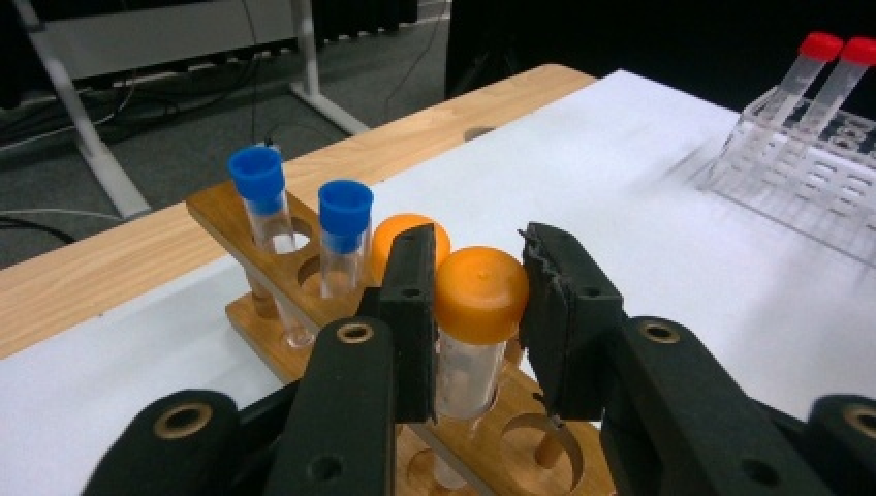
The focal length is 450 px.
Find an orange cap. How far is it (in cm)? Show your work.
Pixel: (482, 284)
Edges: (477, 344), (485, 249)
Size in pixels = sqrt((485 - 477)^2 + (344 - 249)^2) = 95 px
Real size ≈ 2.0 cm
Depth = focal length * real size / size in pixels = 450 * 2.0 / 95 = 9.5 cm
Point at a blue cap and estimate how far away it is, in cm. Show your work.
Pixel: (257, 160)
Edges: (251, 146), (264, 211)
Size in pixels = sqrt((264 - 251)^2 + (211 - 146)^2) = 66 px
Real size ≈ 2.2 cm
Depth = focal length * real size / size in pixels = 450 * 2.2 / 66 = 15.0 cm
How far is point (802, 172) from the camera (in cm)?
33.6
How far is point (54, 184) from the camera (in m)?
1.273
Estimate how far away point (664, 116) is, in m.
0.485
